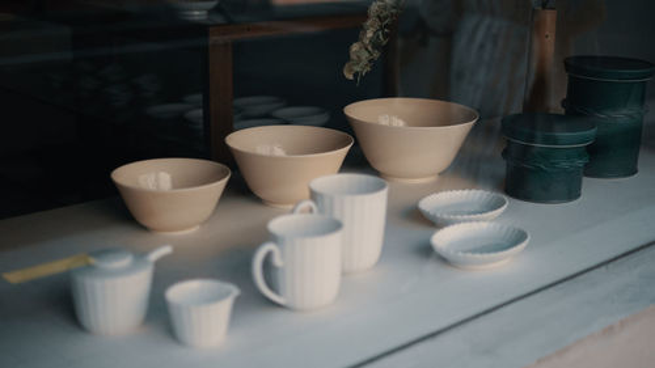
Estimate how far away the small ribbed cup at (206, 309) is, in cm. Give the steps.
Edge pixels: (164, 293), (240, 293)
Actual span ~ 7.2 cm
Apparent span = 240 - 164 = 76 px
Focal length ~ 840 px
Distance = focal length * actual span / apparent span = 840 * 7.2 / 76 = 79.6 cm
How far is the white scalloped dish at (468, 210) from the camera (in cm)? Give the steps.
Edge pixels: (420, 212), (508, 199)
Actual span ~ 12.3 cm
Apparent span = sqrt((508 - 420)**2 + (212 - 199)**2) = 89 px
Distance = focal length * actual span / apparent span = 840 * 12.3 / 89 = 116.1 cm
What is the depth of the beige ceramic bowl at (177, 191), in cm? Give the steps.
Edge pixels: (110, 176), (231, 176)
Actual span ~ 14.7 cm
Apparent span = 231 - 110 = 121 px
Distance = focal length * actual span / apparent span = 840 * 14.7 / 121 = 102.0 cm
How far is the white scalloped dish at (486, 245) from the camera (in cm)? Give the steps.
Edge pixels: (430, 243), (528, 243)
Actual span ~ 12.2 cm
Apparent span = 528 - 430 = 98 px
Distance = focal length * actual span / apparent span = 840 * 12.2 / 98 = 104.6 cm
